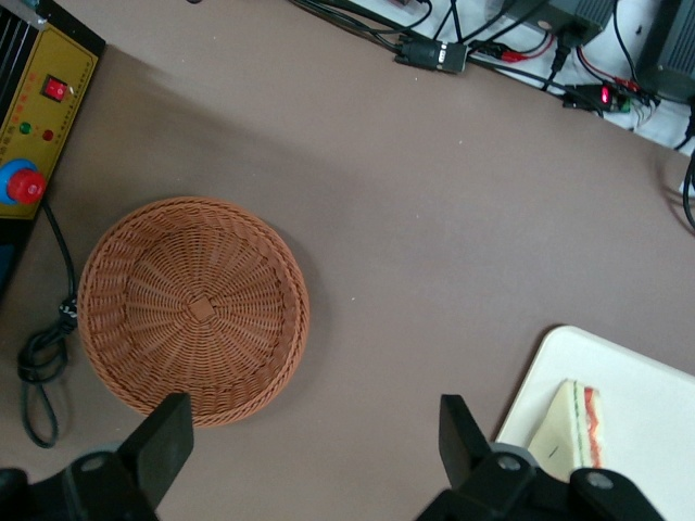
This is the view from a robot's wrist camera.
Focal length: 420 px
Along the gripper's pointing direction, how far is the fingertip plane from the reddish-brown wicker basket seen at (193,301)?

39.3 centimeters.

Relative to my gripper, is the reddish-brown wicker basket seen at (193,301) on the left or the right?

Left.

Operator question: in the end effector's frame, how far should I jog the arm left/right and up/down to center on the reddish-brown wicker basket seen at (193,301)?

Left by 19.4 centimeters, down by 6.0 centimeters.

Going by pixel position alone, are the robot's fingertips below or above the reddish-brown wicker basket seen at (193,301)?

Below.

